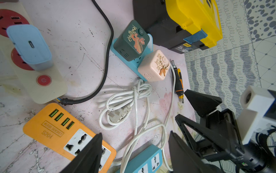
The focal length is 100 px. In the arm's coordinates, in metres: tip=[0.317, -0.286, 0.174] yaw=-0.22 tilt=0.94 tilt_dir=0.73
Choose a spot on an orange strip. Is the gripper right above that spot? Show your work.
Orange strip: at (49, 130)
Going straight down, the gripper lands at: (91, 123)
Error right in the picture ≈ -0.070 m
Error up in the picture ≈ 0.000 m
Picture right, in the arm's axes = (cos(yaw), sin(yaw)) = (cos(-0.22), sin(-0.22)) = (0.976, -0.218)
Picture up, in the arm's axes = (-sin(yaw), cos(yaw)) = (0.218, 0.976)
Move = error right × picture right + error up × picture up = -0.070 × (0.976, -0.218) + 0.000 × (0.218, 0.976) = (-0.068, 0.015) m
New position = tip + move = (0.317, -0.286) + (-0.068, 0.015) = (0.249, -0.271) m
Length of the move = √((-0.068)² + 0.015²) = 0.070 m
Lined up (within 0.02 m)? 0.070 ≥ 0.02, so no
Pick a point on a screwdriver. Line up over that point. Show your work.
Screwdriver: at (178, 81)
Going straight down, the gripper lands at: (91, 123)
Error right in the picture ≈ 0.340 m
Error up in the picture ≈ 0.143 m
Picture right, in the arm's axes = (cos(yaw), sin(yaw)) = (cos(-0.22), sin(-0.22)) = (0.976, -0.218)
Picture up, in the arm's axes = (-sin(yaw), cos(yaw)) = (0.218, 0.976)
Move = error right × picture right + error up × picture up = 0.340 × (0.976, -0.218) + 0.143 × (0.218, 0.976) = (0.363, 0.065) m
New position = tip + move = (0.317, -0.286) + (0.363, 0.065) = (0.680, -0.221) m
Length of the move = √(0.363² + 0.065²) = 0.369 m
Lined up already (within 0.02 m)? 0.369 ≥ 0.02, so no
